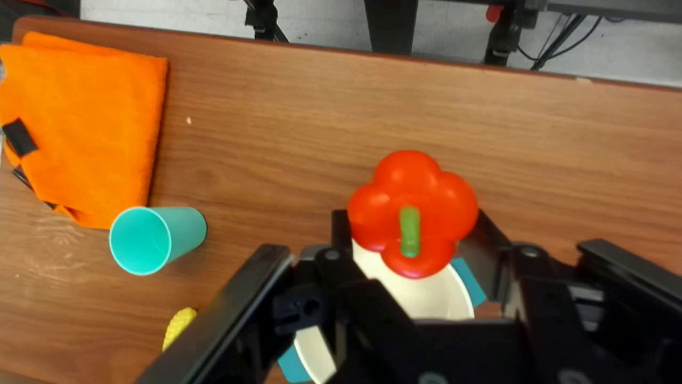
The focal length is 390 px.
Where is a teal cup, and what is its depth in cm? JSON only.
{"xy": [158, 241], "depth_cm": 33.7}
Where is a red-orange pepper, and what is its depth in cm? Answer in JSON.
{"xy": [413, 197], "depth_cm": 15.0}
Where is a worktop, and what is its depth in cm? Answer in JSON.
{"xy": [266, 107], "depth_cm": 34.4}
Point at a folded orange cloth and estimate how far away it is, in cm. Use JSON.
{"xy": [90, 133], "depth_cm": 35.1}
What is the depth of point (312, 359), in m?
0.296
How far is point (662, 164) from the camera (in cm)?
30.5
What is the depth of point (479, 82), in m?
0.318
